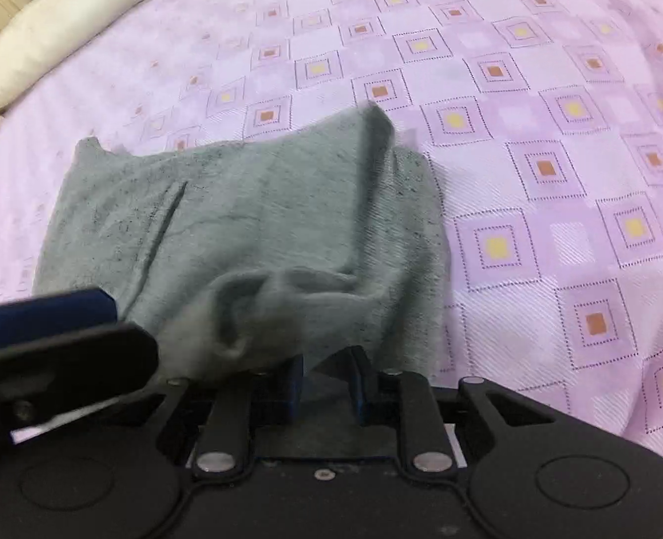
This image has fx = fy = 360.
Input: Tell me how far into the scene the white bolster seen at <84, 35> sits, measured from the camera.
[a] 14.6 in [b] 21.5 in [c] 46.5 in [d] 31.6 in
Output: b
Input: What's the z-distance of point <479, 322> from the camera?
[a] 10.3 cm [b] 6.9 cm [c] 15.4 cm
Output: c
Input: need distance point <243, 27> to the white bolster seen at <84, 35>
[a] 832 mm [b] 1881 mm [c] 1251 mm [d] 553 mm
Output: d
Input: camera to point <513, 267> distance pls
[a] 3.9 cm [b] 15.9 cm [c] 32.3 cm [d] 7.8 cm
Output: b
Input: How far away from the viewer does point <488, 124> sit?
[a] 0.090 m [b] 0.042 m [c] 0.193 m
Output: c
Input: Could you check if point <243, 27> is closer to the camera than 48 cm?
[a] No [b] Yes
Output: b
